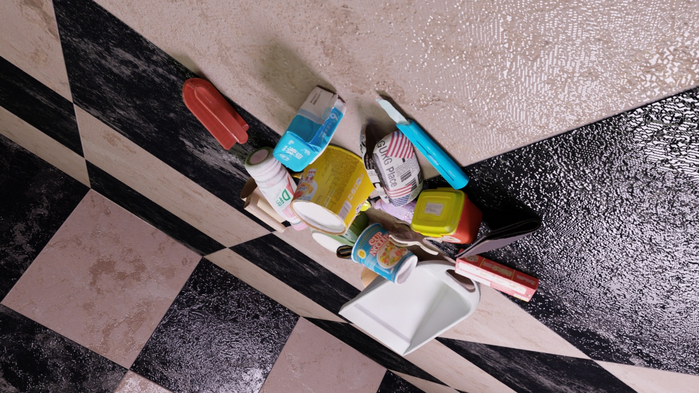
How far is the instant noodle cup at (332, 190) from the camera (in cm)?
87.7
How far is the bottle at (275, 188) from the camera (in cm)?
102.8
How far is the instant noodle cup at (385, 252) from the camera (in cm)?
102.5
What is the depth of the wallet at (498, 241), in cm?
78.1
